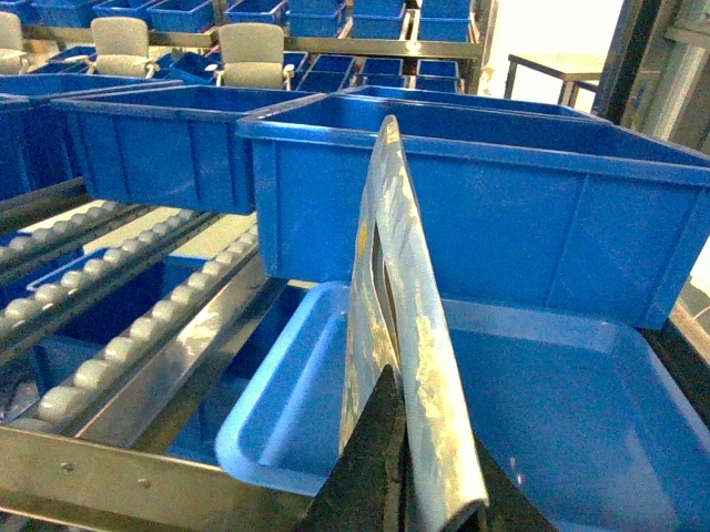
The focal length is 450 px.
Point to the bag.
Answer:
(388,245)

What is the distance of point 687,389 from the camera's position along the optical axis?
15.41 inches

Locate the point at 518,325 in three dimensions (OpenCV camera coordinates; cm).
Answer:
(15.1, 4.9, 43.7)

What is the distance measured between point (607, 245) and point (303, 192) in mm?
283

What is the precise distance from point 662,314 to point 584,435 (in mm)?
164

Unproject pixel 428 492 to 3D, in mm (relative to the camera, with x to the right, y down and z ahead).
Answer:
(10, 34, 69)

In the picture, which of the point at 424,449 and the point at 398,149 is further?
the point at 398,149

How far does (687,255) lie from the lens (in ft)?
1.30

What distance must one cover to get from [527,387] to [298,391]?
0.20m

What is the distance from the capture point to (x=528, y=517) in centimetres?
6.1

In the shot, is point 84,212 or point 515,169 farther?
point 84,212

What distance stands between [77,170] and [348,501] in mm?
889

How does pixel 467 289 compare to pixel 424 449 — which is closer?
pixel 424 449

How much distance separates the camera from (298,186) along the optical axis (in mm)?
421

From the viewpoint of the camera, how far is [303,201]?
427 mm

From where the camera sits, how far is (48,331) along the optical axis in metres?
0.51

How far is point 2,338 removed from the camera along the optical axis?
42.7 centimetres

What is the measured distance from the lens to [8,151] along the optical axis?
0.67 metres
